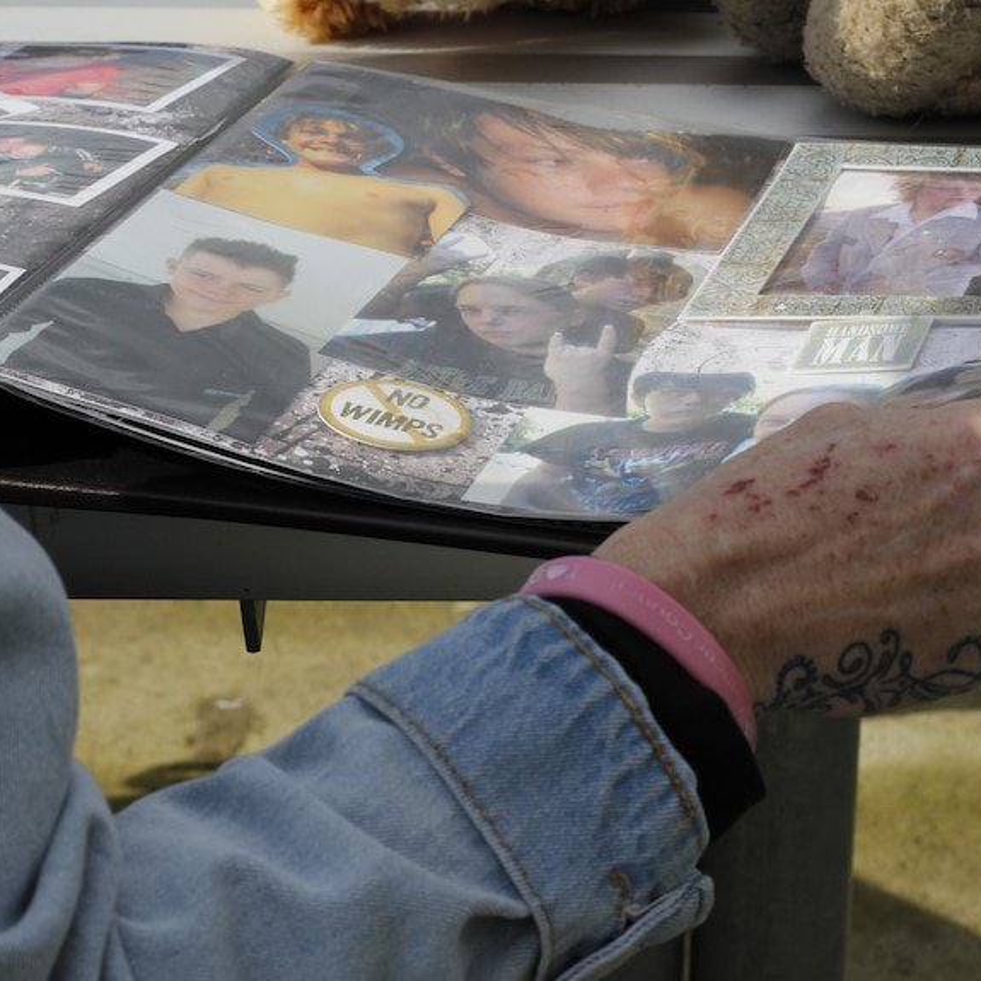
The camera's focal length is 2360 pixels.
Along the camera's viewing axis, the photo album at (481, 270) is 71.9 centimetres out.
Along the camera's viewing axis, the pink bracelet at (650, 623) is 53.9 centimetres out.
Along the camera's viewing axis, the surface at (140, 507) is 62.8 centimetres out.
